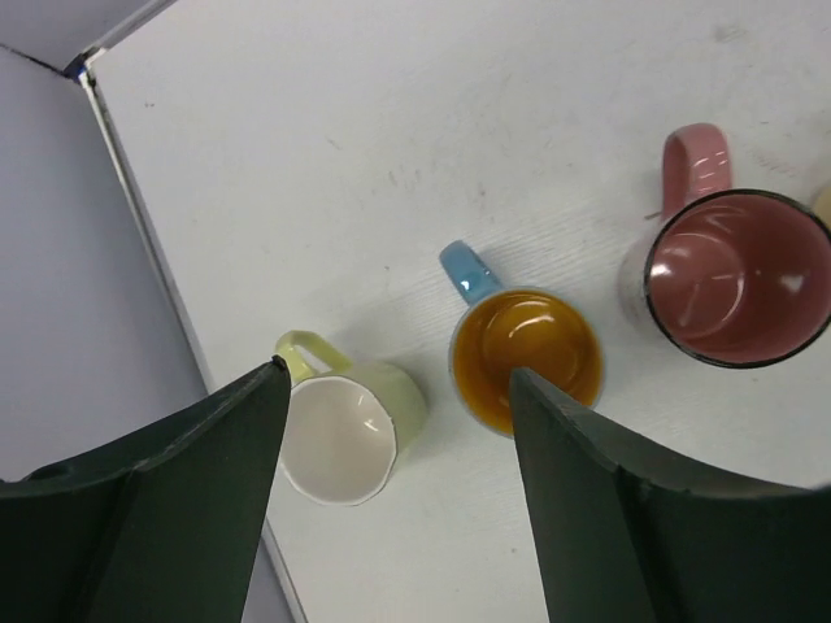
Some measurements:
### When adding a border on one side to centre the handle at pixel (696, 156), which side is left without a border, right or left? Answer in JSON.
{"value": "left"}

### If a vertical line swept across the image from right to left, which would it hit last: the handle at pixel (696, 156) or the cream mug at pixel (356, 414)? Answer in JSON.
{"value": "the cream mug"}

### Moving your eyes upward from the bottom of the picture, which do you hit first: the handle at pixel (696, 156) or the cream mug at pixel (356, 414)? Answer in JSON.
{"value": "the cream mug"}

### If this picture were rotated 90 degrees counterclockwise, which of the handle at pixel (696, 156) or the cream mug at pixel (356, 414) would be further left? Answer in JSON.
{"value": "the handle"}

### After a horizontal flip of this photo, the pink mug at pixel (731, 275) would be on which side of the gripper: right or left? Answer in JSON.
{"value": "left"}

### If a person has spotted the cream mug at pixel (356, 414), is looking leftward in the picture the right advice for finding the pink mug at pixel (731, 275)? Answer in JSON.
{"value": "no"}

